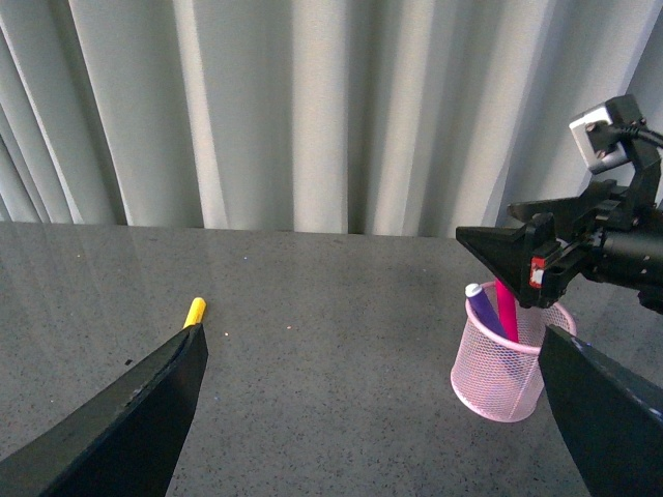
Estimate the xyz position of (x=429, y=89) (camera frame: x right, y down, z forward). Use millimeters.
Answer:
(131, -221, 550)

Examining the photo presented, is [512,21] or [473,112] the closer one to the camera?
[512,21]

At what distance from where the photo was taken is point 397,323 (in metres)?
0.485

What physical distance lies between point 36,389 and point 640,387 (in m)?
0.470

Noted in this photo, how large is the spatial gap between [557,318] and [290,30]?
0.457m

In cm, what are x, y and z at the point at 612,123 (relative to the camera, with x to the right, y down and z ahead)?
(17.2, -8.0, 25.0)

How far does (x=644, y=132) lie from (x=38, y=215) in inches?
30.84

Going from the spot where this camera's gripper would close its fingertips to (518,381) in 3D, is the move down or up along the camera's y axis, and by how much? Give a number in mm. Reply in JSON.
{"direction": "down", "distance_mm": 84}

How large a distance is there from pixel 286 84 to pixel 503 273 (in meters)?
0.412

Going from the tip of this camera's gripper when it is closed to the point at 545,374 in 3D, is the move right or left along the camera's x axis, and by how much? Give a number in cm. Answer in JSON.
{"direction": "right", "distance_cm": 4.3}

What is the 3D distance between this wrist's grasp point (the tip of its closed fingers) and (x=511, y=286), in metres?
0.237

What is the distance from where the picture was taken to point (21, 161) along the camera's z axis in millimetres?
603

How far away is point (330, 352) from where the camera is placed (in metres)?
0.442

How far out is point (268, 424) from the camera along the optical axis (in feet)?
1.197

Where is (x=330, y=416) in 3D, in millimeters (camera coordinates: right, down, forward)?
(0, 147, 373)

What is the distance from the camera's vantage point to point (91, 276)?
0.548 m

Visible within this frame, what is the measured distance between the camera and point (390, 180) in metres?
0.623

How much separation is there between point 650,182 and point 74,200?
0.703 metres

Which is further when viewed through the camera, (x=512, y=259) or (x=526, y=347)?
(x=526, y=347)

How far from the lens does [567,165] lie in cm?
60.4

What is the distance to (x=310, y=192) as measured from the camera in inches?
24.77

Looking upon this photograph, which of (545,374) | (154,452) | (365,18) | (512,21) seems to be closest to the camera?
(154,452)

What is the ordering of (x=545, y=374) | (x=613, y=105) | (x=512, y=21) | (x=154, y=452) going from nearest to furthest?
(x=154, y=452)
(x=545, y=374)
(x=613, y=105)
(x=512, y=21)

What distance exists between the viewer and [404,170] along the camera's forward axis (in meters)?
0.608

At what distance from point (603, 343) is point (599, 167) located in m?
0.298

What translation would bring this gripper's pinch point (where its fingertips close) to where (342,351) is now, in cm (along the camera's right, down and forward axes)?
(0.3, 8.2, 34.1)

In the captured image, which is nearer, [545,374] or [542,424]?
[545,374]
